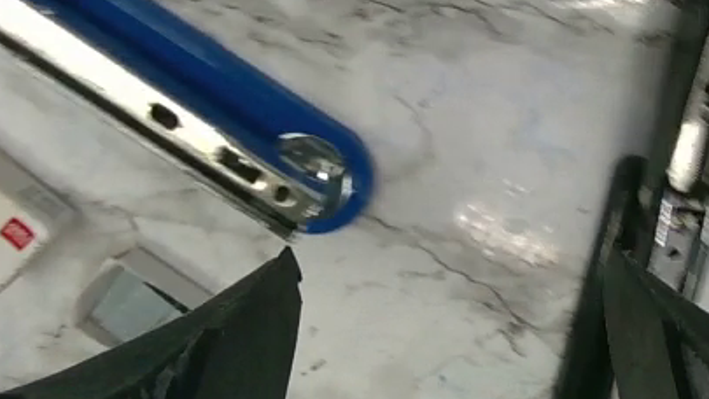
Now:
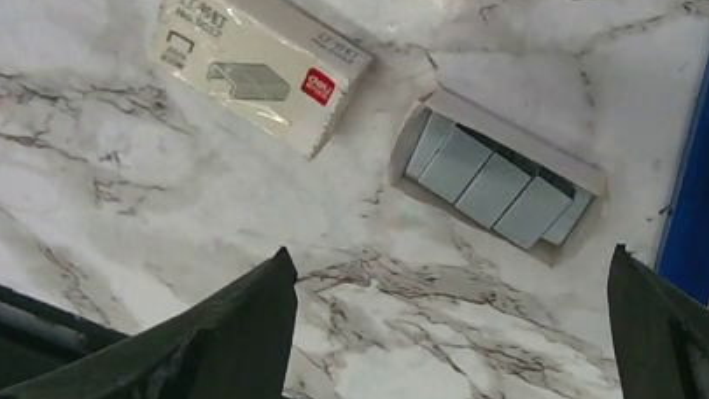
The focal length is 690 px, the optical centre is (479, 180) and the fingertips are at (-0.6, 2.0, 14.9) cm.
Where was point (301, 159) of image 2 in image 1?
out of view
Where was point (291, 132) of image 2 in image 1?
out of view
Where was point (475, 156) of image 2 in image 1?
[157, 309]
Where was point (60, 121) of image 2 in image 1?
out of view
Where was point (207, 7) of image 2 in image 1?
out of view
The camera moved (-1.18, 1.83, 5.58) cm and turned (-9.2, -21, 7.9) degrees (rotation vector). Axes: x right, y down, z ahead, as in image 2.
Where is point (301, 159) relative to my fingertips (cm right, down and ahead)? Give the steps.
Same point in image 1: out of view, so can't triangulate
Estimated depth: about 21.5 cm
Right of the camera = (x - centre x) * depth / focal length = (301 - 479) * 21.5 / 690 = -5.5 cm
Down from the camera = (y - centre y) * depth / focal length = (159 - 180) * 21.5 / 690 = -0.7 cm
From the fingertips = (right, down, depth) - fingertips = (-5.5, -0.7, 21.5) - (-0.6, 2.0, 14.9) = (-4.9, -2.7, 6.6) cm
Would the fingertips close on that exact spot? no
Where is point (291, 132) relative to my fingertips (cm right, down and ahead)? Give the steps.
Same point in image 1: out of view, so can't triangulate
Estimated depth: about 19.2 cm
Right of the camera = (x - centre x) * depth / focal length = (291 - 479) * 19.2 / 690 = -5.2 cm
Down from the camera = (y - centre y) * depth / focal length = (132 - 180) * 19.2 / 690 = -1.3 cm
From the fingertips = (right, down, depth) - fingertips = (-5.2, -1.3, 19.2) - (-0.6, 2.0, 14.9) = (-4.6, -3.3, 4.3) cm
Would the fingertips close on that exact spot? no
